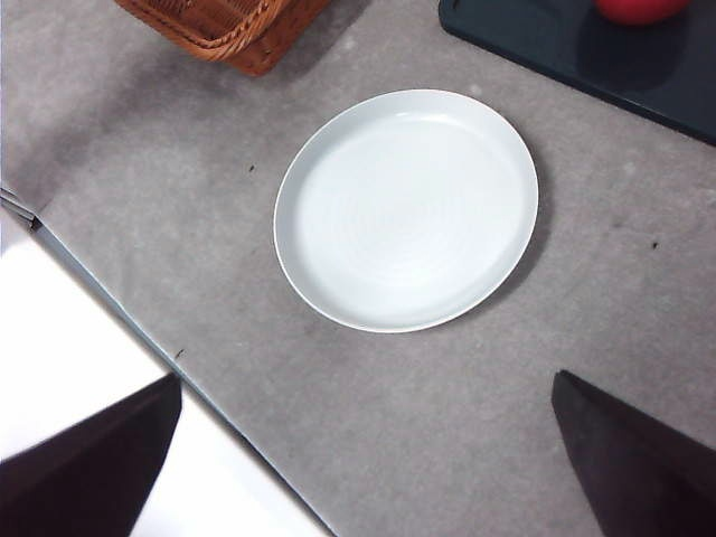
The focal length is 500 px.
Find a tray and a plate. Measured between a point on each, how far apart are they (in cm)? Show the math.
Tray: pixel (582, 50), depth ≈ 36.7 cm
Plate: pixel (405, 208), depth ≈ 36.3 cm
Gap across the image ≈ 17.2 cm
Depth gap = 36.7 - 36.3 = 0.4 cm
Distance = sqrt(gap across the image^2 + depth gap^2) = sqrt(17.2^2 + 0.4^2) = 17.2 cm
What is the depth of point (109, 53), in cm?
52.9
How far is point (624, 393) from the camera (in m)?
0.286
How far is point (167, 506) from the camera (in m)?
0.337
